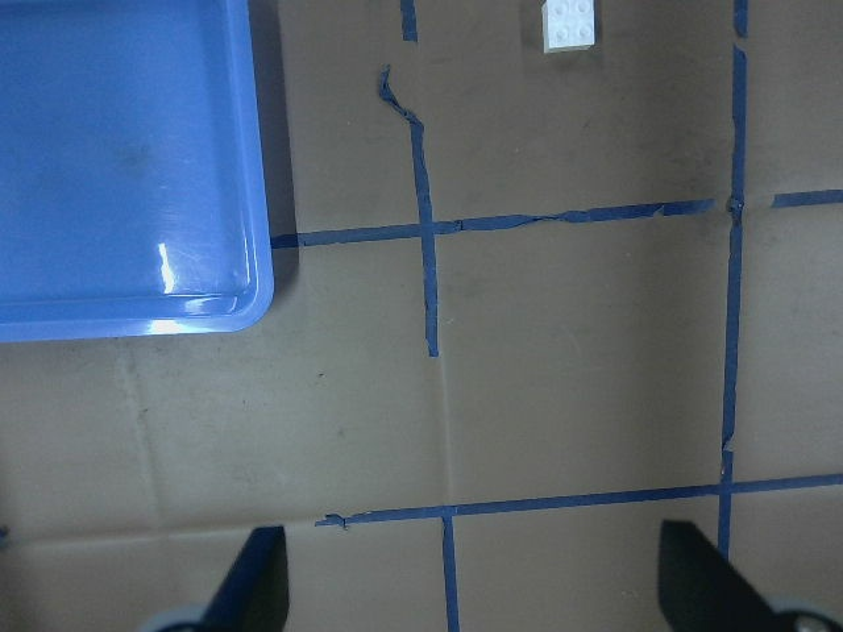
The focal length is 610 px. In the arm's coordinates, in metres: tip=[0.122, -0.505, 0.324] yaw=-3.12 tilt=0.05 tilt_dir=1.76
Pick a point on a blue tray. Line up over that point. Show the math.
Blue tray: pixel (136, 233)
Going straight down, the gripper lands at: (436, 323)
Error right in the picture ≈ -0.228 m
Error up in the picture ≈ 0.077 m
Picture right, in the arm's axes = (cos(yaw), sin(yaw)) = (cos(-3.12), sin(-3.12)) = (-1.000, -0.022)
Picture up, in the arm's axes = (-sin(yaw), cos(yaw)) = (0.022, -1.000)
Move = error right × picture right + error up × picture up = -0.228 × (-1.000, -0.022) + 0.077 × (0.022, -1.000) = (0.230, -0.072) m
New position = tip + move = (0.122, -0.505) + (0.230, -0.072) = (0.352, -0.577) m
Distance to move = √(0.230² + (-0.072)²) = 0.241 m
Already lined up (within 0.02 m)? 0.241 ≥ 0.02, so no
